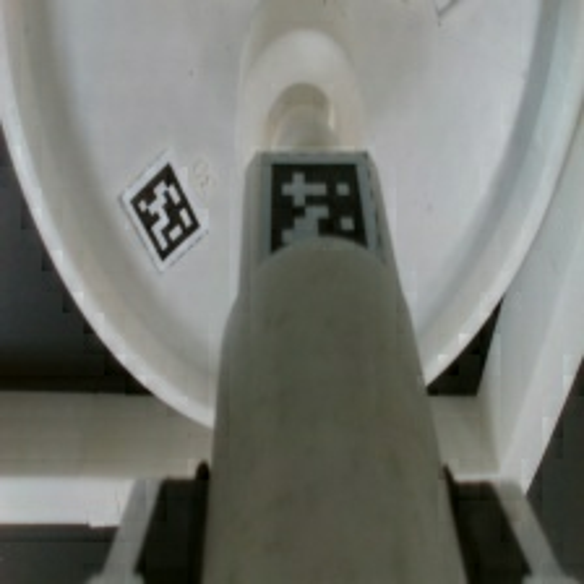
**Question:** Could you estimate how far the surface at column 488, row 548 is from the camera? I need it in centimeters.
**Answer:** 7.1 cm

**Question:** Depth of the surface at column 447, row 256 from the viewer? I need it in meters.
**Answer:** 0.187 m

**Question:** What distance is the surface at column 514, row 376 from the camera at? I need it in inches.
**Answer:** 7.5 in

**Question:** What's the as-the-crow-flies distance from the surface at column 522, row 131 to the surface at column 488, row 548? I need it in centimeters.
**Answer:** 12.3 cm

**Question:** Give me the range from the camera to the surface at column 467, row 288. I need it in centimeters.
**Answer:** 18.5 cm

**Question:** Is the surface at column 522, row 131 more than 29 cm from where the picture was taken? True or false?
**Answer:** false

